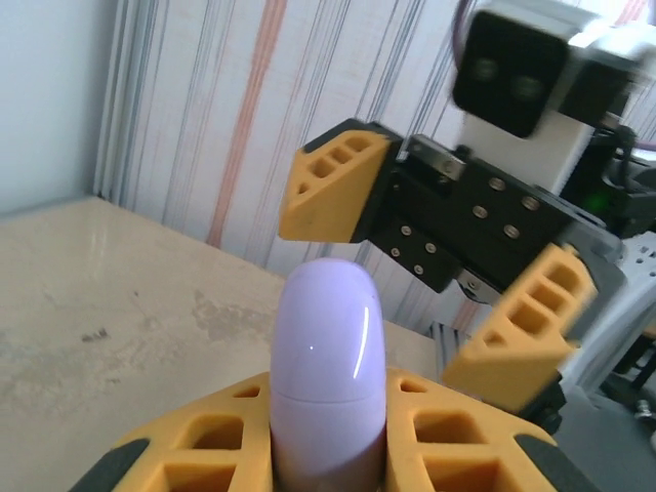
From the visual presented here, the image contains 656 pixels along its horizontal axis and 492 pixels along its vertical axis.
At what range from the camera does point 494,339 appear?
0.123 meters

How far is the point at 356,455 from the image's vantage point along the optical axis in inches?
2.46

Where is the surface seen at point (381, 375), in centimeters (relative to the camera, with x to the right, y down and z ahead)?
(1.0, 2.2, 6.8)

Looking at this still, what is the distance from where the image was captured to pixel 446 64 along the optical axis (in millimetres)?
658

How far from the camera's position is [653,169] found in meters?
0.277

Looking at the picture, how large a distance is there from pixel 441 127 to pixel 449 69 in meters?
0.093

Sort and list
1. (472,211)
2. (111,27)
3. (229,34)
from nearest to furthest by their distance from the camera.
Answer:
(472,211) → (229,34) → (111,27)

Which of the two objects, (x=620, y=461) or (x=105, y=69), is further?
(x=105, y=69)

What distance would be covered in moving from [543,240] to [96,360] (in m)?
0.454

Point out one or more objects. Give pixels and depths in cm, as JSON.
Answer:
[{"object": "case", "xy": [326, 349], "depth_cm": 6.3}]

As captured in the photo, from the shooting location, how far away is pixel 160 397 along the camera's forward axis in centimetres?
42.2

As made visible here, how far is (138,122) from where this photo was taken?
79.6cm

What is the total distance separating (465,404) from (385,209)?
0.500 feet

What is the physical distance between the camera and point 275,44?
0.703 meters

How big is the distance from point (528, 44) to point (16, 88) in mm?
787

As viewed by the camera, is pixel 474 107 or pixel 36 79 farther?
pixel 36 79

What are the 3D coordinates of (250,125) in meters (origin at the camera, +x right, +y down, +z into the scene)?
(-0.139, -0.226, 0.756)

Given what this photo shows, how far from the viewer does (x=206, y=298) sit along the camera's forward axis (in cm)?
61.0
